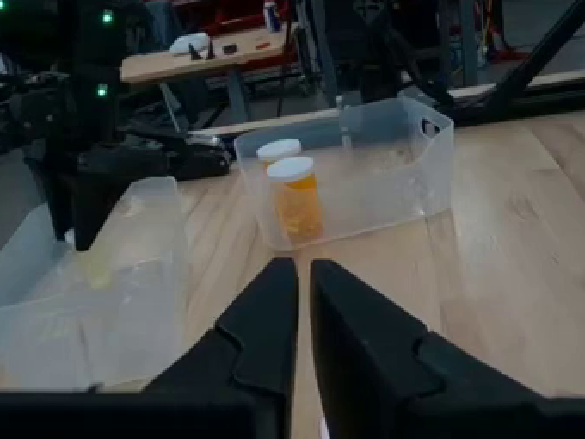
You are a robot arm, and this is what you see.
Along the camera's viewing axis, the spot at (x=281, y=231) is 53 centimeters out.
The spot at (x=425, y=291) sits 43 centimeters from the camera.
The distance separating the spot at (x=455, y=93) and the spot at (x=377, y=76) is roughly 19 centimeters.
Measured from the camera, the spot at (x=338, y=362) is 9 centimeters away.
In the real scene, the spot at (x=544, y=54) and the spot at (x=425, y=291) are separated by 43 centimeters, point to point.
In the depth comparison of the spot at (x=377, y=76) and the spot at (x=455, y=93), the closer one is the spot at (x=377, y=76).
